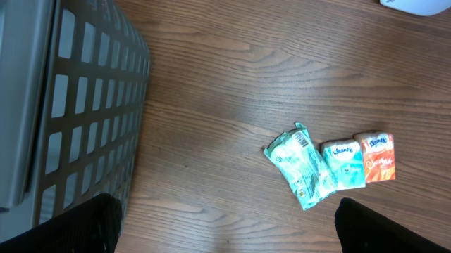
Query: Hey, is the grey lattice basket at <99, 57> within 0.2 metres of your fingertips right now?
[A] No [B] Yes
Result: [B]
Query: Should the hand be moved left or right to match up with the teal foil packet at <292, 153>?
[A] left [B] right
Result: [B]
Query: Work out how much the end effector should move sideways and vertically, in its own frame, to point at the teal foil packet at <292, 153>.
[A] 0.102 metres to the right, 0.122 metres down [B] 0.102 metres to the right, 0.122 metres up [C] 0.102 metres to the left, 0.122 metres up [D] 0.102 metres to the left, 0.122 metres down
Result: [A]
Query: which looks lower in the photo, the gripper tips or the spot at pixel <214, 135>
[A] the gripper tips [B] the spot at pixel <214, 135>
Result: [A]
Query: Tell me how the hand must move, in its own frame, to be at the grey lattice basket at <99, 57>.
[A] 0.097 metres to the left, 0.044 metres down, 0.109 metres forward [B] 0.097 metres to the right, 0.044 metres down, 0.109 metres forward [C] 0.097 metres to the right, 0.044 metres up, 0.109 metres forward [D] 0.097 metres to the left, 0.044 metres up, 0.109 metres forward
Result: [D]
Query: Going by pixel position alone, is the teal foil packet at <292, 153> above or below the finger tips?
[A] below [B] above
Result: [B]
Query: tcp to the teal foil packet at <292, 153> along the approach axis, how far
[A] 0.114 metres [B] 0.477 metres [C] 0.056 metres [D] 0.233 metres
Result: [D]
